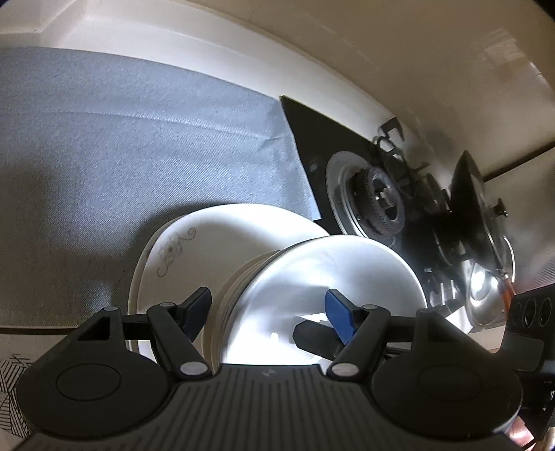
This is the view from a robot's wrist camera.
Q1. how far apart the spot at pixel (405, 198) and the spot at pixel (205, 181)
(in inches) No need to be exact. Just the number.
A1. 18

Q2. Taking depth into account, what's the distance between the spot at pixel (276, 183) and the spot at pixel (311, 17) in inches? No need to be exact. Just the number.
A2. 12

Q3. Give me the range from the camera to the spot at pixel (311, 17). (in inches) No need to be exact. Just the number.
A3. 13

Q4. Does the spot at pixel (135, 235) lie beyond 6 inches of the camera? (Y/N)
A4. Y

